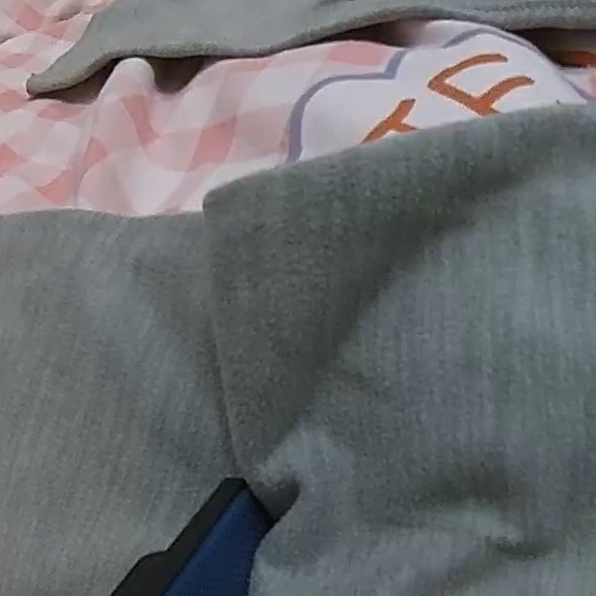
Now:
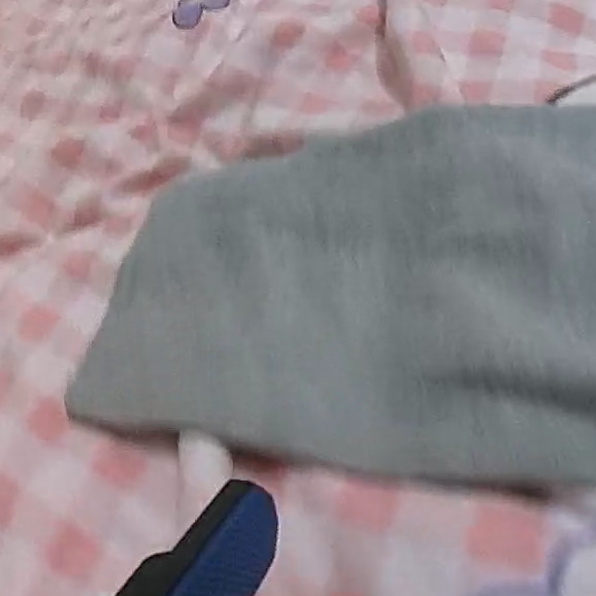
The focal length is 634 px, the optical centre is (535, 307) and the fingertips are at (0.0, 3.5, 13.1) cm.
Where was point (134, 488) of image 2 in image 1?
[67, 115]
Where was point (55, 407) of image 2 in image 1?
[18, 93]
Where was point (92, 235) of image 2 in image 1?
[72, 19]
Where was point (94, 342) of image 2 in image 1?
[60, 58]
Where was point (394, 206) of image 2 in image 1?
out of view
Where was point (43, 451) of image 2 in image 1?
[0, 114]
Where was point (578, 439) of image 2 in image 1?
out of view
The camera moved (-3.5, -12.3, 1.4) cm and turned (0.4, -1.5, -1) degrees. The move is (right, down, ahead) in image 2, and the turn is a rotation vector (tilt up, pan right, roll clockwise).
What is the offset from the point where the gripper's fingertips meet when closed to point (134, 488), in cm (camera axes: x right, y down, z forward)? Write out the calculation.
Match in image 1: (67, 115)
Lens distortion: too large to triangulate
Estimated depth ≈ 15.9 cm
Right of the camera ≈ -12.2 cm
Down from the camera ≈ 5.5 cm
Offset = (right, down, depth) − fingertips = (-12.2, 5.5, 15.9) − (0.0, 3.5, 13.1) = (-12.2, 2.0, 2.8) cm
Would closing now pinch that exact spot? no
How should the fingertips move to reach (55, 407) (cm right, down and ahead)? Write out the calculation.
Match in image 1: (18, 93)
Lens distortion: too large to triangulate
Estimated depth ≈ 17.2 cm
Right of the camera ≈ -16.7 cm
Down from the camera ≈ 3.5 cm
Offset = (right, down, depth) − fingertips = (-16.7, 3.5, 17.2) − (0.0, 3.5, 13.1) = (-16.7, 0.0, 4.1) cm
Would closing now pinch that exact spot? no
